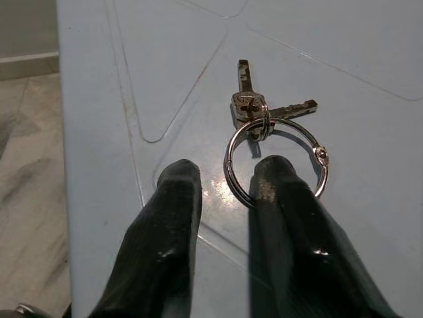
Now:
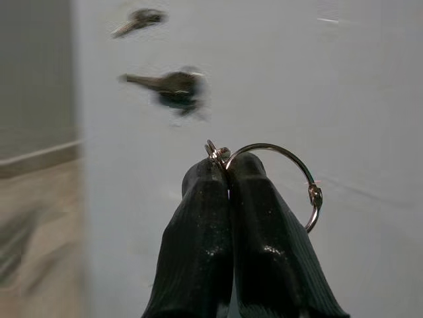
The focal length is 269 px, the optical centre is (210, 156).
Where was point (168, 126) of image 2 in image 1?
out of view
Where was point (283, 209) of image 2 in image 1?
on the gripper
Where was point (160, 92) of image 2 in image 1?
out of view
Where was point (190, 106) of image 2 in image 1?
out of view
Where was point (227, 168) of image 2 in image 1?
on the gripper
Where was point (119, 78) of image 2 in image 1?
out of view
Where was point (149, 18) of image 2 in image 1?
out of view
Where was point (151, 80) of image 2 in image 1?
out of view
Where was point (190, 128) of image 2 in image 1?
out of view
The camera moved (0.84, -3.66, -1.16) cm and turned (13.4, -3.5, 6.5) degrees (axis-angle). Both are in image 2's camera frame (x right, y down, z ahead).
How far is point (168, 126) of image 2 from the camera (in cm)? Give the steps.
In image 1: out of view, so can't triangulate
Depth ≈ 19.0 cm
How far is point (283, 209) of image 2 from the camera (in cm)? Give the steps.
In image 1: it moves with the camera, so can't triangulate
Depth ≈ 6.8 cm
